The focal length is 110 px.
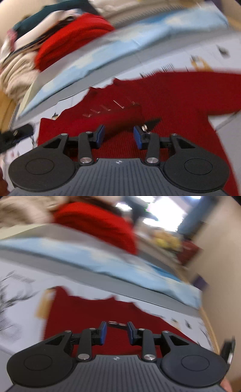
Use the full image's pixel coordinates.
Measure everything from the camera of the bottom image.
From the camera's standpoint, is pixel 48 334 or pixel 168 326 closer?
pixel 48 334

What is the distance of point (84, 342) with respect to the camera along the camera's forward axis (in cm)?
7.7

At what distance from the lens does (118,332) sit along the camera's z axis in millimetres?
335

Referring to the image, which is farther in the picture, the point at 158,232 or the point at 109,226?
the point at 158,232

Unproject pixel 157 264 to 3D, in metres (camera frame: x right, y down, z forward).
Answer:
(0.421, -0.336, 1.085)

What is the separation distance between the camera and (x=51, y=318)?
272 millimetres

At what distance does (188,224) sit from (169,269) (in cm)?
105.3

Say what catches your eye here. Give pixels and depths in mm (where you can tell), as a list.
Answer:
- white printed mat (18, 301)
- red knit sweater (90, 313): 336 mm

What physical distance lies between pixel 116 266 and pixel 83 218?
0.33m

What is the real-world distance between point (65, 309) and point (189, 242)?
5.519 feet

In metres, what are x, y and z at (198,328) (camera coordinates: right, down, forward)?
(0.613, 0.240, 0.661)

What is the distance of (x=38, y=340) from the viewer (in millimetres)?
216

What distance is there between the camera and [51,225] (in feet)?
1.33

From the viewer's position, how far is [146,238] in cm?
112.7

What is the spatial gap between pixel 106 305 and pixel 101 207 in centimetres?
58.3

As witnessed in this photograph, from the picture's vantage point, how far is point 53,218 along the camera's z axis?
17.11 inches

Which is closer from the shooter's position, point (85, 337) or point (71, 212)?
point (85, 337)

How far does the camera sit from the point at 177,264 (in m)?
1.30
